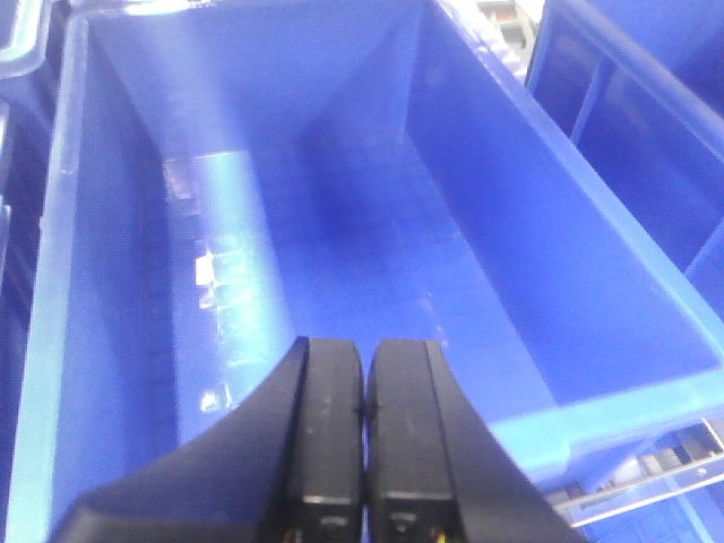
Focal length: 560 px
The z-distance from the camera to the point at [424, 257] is 21 inches.
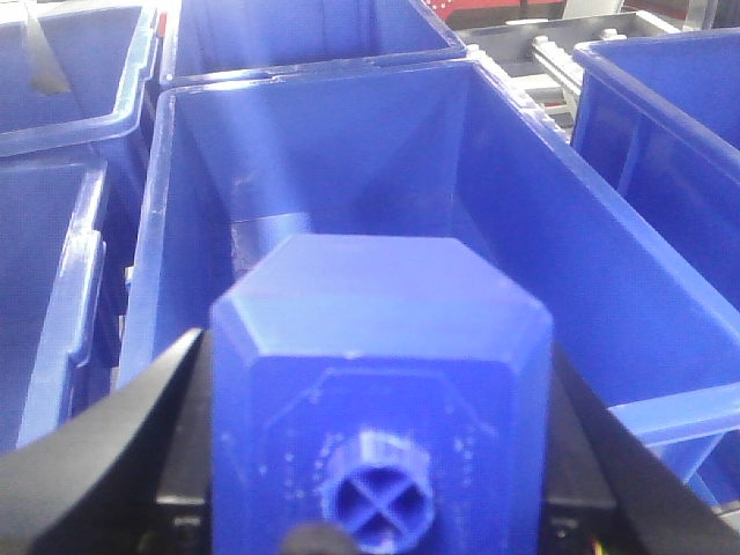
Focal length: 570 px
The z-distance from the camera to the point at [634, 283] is 16 inches.
